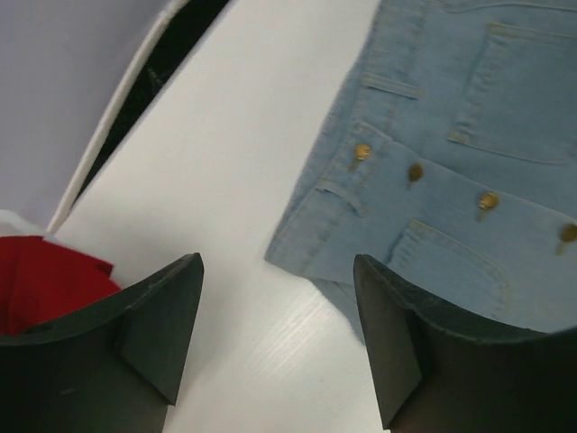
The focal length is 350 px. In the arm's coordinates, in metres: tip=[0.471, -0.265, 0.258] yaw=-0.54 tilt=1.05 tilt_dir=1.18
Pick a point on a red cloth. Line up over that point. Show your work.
Red cloth: at (49, 280)
Spot straight below the gripper: (342, 265)
Offset right in the picture ≈ -0.272 m
Offset up in the picture ≈ -0.014 m
Picture right, in the arm's axes = (cos(yaw), sin(yaw)) = (cos(-0.54), sin(-0.54)) = (0.858, -0.514)
Picture up, in the arm's axes = (-sin(yaw), cos(yaw)) = (0.514, 0.858)
Move = offset right · picture right + offset up · picture up = -0.272 · (0.858, -0.514) + (-0.014) · (0.514, 0.858) = (-0.241, 0.128) m
New position = tip + move = (0.471, -0.265) + (-0.241, 0.128) = (0.230, -0.137) m
Length of the move = √((-0.241)² + 0.128²) = 0.273 m
Lined up already (within 0.02 m)? 0.273 ≥ 0.02, so no
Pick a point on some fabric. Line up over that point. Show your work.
Fabric: at (460, 89)
Spot straight below the gripper: (342, 265)
Offset right in the picture ≈ 0.127 m
Offset up in the picture ≈ 0.177 m
Picture right, in the arm's axes = (cos(yaw), sin(yaw)) = (cos(-0.54), sin(-0.54)) = (0.858, -0.514)
Picture up, in the arm's axes = (-sin(yaw), cos(yaw)) = (0.514, 0.858)
Move = offset right · picture right + offset up · picture up = 0.127 · (0.858, -0.514) + 0.177 · (0.514, 0.858) = (0.200, 0.087) m
New position = tip + move = (0.471, -0.265) + (0.200, 0.087) = (0.671, -0.178) m
Length of the move = √(0.200² + 0.087²) = 0.218 m
Lined up already (within 0.02 m)? 0.218 ≥ 0.02, so no
